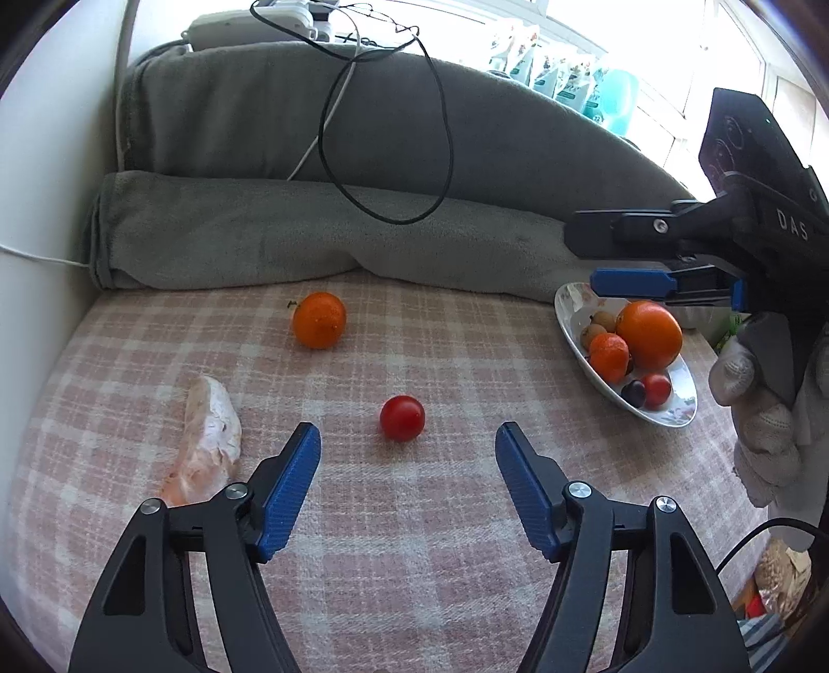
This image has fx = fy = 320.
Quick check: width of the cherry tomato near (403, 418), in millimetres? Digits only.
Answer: 24
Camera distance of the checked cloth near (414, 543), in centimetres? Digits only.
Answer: 13.0
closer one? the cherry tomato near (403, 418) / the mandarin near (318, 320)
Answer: cherry tomato
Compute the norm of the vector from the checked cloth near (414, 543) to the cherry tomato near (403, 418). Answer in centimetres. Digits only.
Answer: 6.4
